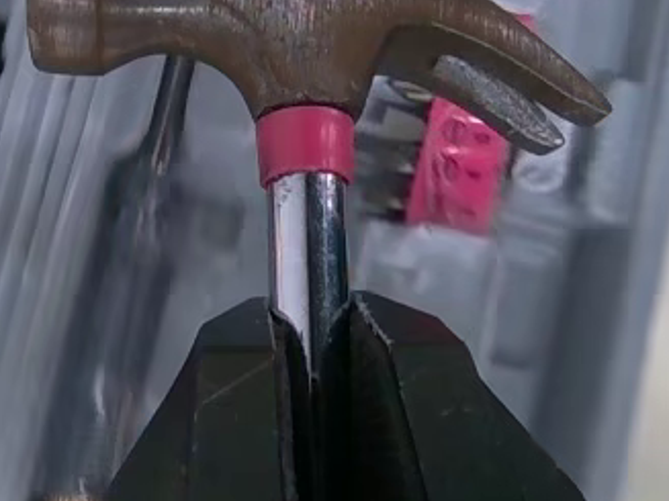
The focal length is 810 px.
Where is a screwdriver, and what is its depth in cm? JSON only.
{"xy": [123, 293], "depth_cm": 15.5}
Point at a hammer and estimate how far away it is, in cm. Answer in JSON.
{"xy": [301, 11], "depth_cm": 10.1}
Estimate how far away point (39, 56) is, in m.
0.103
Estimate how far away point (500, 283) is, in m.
0.166
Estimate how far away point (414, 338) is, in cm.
8.0
